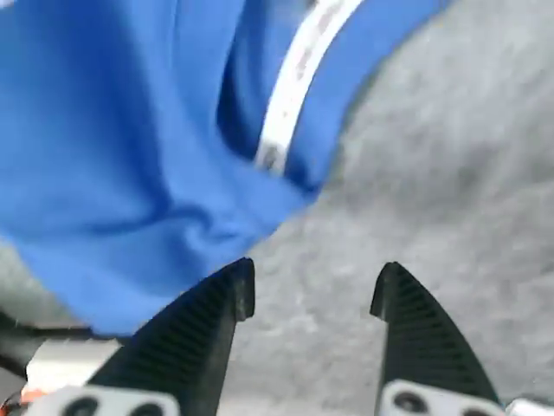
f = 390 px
1. Tell me which of the surface at (471, 403) and the surface at (508, 157) sits nearer to the lens.
The surface at (471, 403) is nearer.
2. Please report the distance between the lens and the surface at (409, 221). [inches]
It's about 6.0 inches away.
3. Which is further off, the surface at (138, 389) or the surface at (415, 116)?
The surface at (415, 116) is farther.
4. How far off is the surface at (409, 221) from the surface at (471, 403) (inches)?
It's about 3.4 inches.
5. Guess how far the surface at (363, 281) is from the lens. [inches]
Roughly 6.8 inches.
6. Distance of the surface at (138, 389) relative to the surface at (363, 281) (inches)?
Close to 4.6 inches.
7. From the camera, how far is the surface at (226, 165) (inches)?
It's 5.7 inches away.
